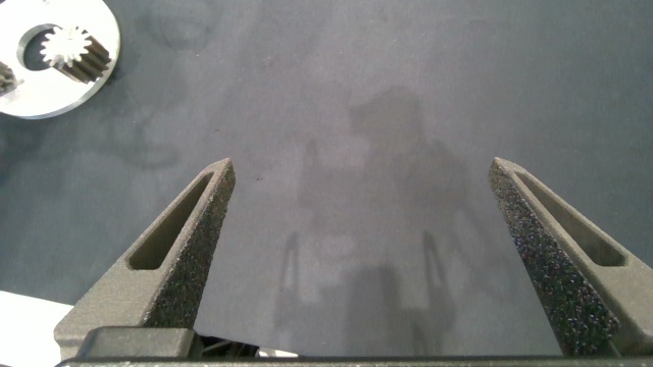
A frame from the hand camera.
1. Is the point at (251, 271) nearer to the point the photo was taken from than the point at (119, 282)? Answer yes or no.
No
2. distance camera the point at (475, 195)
26.6 centimeters
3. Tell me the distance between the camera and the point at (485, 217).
26.2 centimeters
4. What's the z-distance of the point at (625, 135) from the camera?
26.8 centimeters
